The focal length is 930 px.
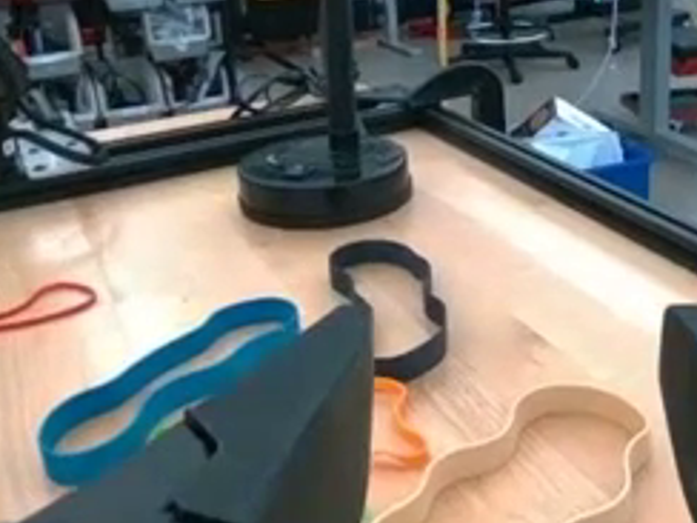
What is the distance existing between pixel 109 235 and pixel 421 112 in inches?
11.85

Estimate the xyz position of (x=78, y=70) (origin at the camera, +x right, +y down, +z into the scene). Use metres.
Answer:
(-0.643, -0.462, 2.256)

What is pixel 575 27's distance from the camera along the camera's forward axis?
11.982 feet

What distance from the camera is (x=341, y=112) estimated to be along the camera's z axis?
2.241ft

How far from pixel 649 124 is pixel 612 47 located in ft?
2.25

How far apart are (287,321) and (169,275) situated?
118 millimetres

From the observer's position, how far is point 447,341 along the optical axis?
0.46 metres

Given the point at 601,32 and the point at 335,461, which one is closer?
the point at 335,461

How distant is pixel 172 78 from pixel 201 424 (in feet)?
7.82

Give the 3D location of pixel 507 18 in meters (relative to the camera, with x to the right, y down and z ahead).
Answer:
(0.609, -0.929, 3.458)

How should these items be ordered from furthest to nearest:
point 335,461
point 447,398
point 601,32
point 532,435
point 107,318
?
point 601,32 → point 107,318 → point 447,398 → point 532,435 → point 335,461

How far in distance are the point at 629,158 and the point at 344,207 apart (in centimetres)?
205.5

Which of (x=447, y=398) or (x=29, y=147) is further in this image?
(x=29, y=147)

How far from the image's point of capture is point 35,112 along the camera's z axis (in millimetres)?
758

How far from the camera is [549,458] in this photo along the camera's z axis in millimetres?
381

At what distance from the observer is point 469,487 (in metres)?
0.37

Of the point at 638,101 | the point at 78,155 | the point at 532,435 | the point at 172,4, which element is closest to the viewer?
the point at 532,435

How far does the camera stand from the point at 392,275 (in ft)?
1.81

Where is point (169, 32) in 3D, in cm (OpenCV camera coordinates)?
(-43.2, -56.1, 227.4)

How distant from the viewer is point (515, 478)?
373mm

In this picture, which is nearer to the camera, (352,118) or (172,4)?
(352,118)

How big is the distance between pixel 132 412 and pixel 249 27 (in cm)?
237.6

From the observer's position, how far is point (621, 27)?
11.843 feet
